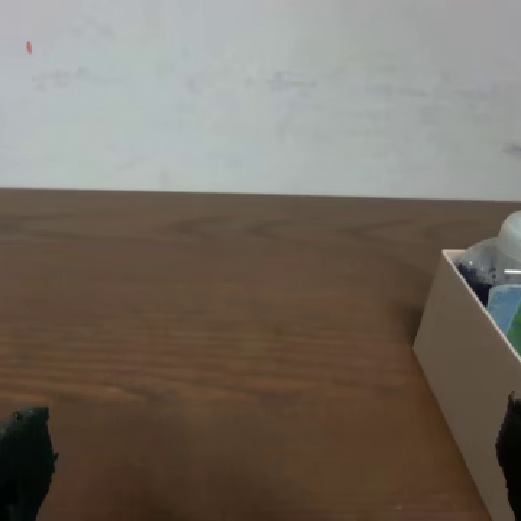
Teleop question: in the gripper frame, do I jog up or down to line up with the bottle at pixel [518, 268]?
down
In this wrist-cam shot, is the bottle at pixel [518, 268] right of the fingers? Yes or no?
yes
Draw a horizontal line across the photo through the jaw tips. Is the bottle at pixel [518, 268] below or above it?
above
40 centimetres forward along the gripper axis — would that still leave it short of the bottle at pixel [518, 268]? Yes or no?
no
